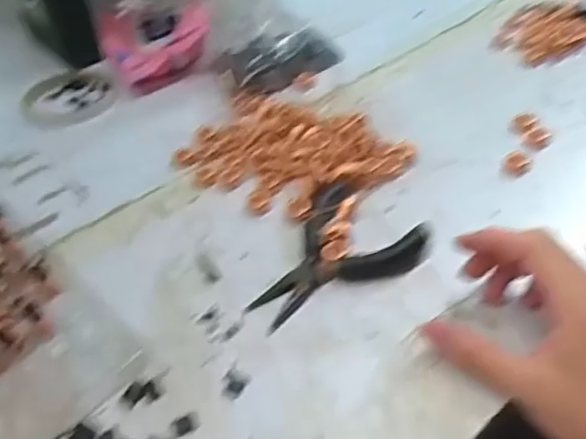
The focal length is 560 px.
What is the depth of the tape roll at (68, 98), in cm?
56.8
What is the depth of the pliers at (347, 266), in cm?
37.5
